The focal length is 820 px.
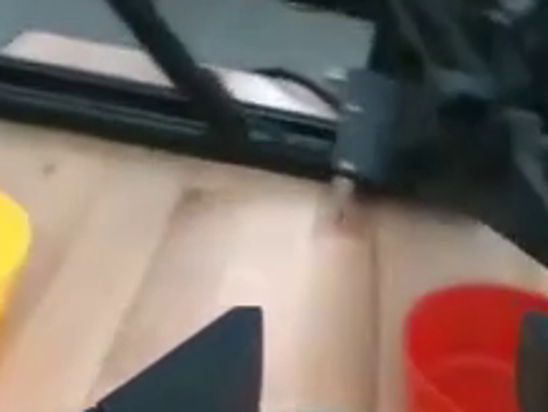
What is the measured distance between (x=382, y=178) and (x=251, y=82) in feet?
0.683

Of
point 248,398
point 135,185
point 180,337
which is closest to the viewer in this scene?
point 248,398

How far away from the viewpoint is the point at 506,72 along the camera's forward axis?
1.332 feet

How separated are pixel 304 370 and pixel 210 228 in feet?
0.454

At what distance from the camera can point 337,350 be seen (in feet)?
1.462

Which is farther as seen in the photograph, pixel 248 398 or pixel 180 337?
pixel 180 337

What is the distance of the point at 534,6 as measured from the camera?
0.420m

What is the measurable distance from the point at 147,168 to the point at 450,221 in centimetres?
22.0

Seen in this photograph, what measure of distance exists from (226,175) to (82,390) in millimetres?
235

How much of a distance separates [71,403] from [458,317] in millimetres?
202

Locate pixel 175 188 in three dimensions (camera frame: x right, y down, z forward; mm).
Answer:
(-66, -12, 570)

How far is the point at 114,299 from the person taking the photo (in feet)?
1.499

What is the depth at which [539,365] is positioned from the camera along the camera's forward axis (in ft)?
0.311

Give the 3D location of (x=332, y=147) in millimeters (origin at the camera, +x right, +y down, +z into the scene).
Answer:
(45, -44, 614)

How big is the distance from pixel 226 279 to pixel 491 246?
0.196m

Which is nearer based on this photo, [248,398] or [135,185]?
[248,398]

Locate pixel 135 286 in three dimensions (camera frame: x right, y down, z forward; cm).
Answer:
(-7.7, 4.5, 46.9)

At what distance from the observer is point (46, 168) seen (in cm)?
56.8

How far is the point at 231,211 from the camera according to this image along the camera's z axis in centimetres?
55.5

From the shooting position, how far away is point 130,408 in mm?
76

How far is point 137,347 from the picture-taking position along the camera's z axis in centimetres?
42.5

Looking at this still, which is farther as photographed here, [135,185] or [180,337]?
[135,185]

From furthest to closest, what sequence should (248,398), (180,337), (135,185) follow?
(135,185), (180,337), (248,398)
